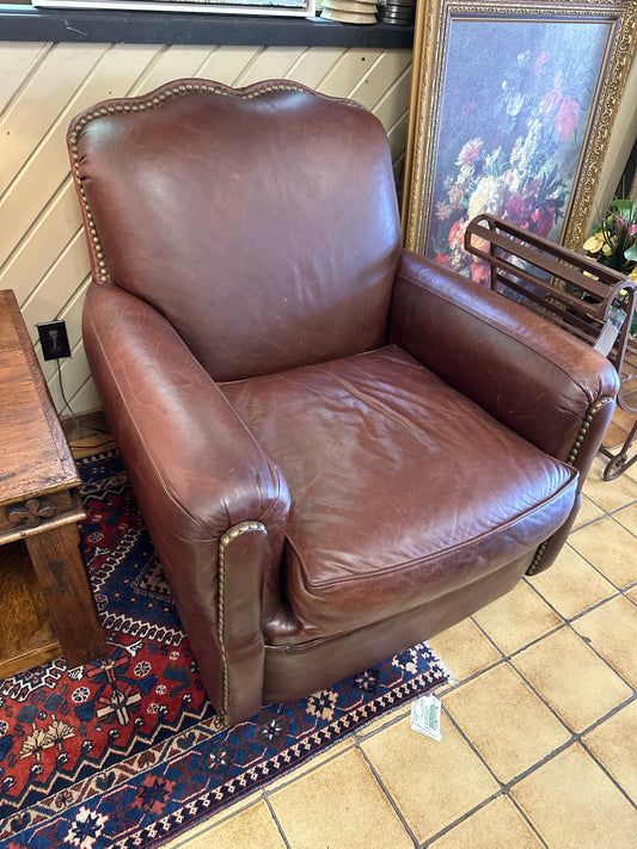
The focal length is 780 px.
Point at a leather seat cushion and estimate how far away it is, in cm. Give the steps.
Pixel: (393, 487)
Opposite edges: (221, 387), (541, 540)
Span in the image = √((541 - 221)² + (540 - 387)²) = 355 px
True span ≈ 61.9 cm
Depth = focal length · true span / span in the image = 780 · 61.9 / 355 = 136.0 cm
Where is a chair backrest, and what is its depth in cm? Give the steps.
Pixel: (243, 217)
Opposite edges: (71, 124), (389, 299)
Span in the image = √((389 - 71)² + (299 - 124)²) = 363 px
True span ≈ 71.3 cm
Depth = focal length · true span / span in the image = 780 · 71.3 / 363 = 153.2 cm
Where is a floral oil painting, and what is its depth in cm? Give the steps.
Pixel: (512, 128)
Opposite edges: (459, 269), (552, 20)
Span in the image = √((552 - 459)² + (269 - 20)²) = 266 px
True span ≈ 66.4 cm
Depth = focal length · true span / span in the image = 780 · 66.4 / 266 = 194.7 cm
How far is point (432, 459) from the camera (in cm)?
140.7
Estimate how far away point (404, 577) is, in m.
1.25
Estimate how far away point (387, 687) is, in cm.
149.3
